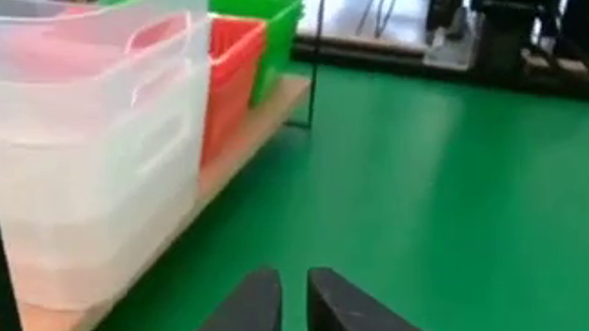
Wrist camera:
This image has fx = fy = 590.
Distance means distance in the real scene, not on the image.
Estimate the distance that separates the spot at (529,242) and the spot at (91,140).

31.3 cm

Given 23 cm, is the spot at (529,242) nearer the camera than that? Write 1 for yes and 0 for no.

0

Of the spot at (166,59) and the spot at (33,84), which sits deeper in the scene?

the spot at (166,59)

is the spot at (91,140) further away than 60 cm from cam
Write 1 for yes and 0 for no.

0

Which is more close to camera, the spot at (535,290) or the spot at (435,137)?

the spot at (535,290)

For this image, determine the depth of the spot at (28,291).

24.3 cm

